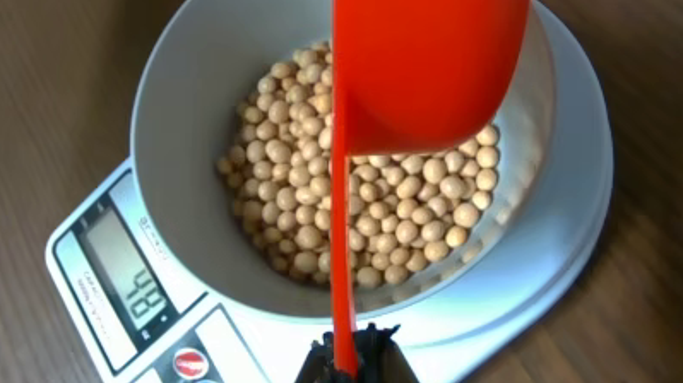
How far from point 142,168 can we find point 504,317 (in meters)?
0.119

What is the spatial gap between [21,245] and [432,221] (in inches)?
8.20

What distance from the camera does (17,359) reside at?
0.250 metres

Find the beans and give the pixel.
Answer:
(362, 221)

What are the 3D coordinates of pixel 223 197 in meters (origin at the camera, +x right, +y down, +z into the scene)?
(-0.040, 0.002, 0.188)

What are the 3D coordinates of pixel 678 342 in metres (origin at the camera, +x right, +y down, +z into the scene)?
(0.114, 0.051, 0.187)

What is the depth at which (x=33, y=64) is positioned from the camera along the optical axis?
29.8 centimetres

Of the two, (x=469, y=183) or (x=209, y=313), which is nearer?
(x=469, y=183)

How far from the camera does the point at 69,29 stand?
11.77 inches

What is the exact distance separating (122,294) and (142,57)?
124mm

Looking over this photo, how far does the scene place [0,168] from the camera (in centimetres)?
28.4

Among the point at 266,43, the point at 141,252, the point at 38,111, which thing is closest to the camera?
the point at 266,43

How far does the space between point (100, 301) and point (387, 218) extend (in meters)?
0.134

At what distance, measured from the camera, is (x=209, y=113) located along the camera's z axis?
18.7cm

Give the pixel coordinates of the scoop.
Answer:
[433,7]

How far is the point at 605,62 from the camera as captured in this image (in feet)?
0.722

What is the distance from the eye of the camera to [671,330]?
7.42 inches

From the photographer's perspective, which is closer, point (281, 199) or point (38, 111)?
point (281, 199)

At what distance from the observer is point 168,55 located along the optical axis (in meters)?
0.172
